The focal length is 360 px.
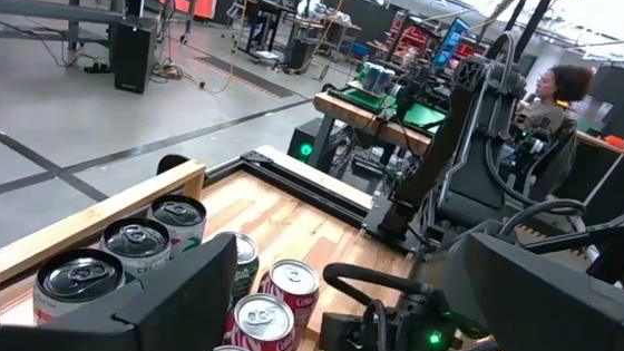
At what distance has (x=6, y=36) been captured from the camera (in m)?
2.964

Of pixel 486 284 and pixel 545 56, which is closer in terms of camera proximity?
pixel 486 284

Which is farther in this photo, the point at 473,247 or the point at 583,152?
the point at 583,152

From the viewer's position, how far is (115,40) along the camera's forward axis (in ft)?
10.600

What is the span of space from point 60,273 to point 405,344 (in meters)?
0.276

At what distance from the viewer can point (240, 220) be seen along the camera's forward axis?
667mm

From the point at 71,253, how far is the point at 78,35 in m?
4.079

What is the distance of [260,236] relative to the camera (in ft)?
2.107

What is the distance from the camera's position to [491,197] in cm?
35.7

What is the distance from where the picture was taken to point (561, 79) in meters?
2.731

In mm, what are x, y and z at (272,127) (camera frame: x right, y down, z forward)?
(-403, -488, 3732)

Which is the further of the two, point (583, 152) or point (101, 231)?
point (583, 152)

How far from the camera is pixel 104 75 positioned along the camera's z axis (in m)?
3.551

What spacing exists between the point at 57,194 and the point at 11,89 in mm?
1426

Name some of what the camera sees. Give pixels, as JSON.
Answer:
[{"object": "person", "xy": [547, 107]}]

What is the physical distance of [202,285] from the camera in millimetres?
82

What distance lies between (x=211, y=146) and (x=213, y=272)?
9.656 feet

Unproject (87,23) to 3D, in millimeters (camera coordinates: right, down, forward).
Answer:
(-2273, -1533, 3733)
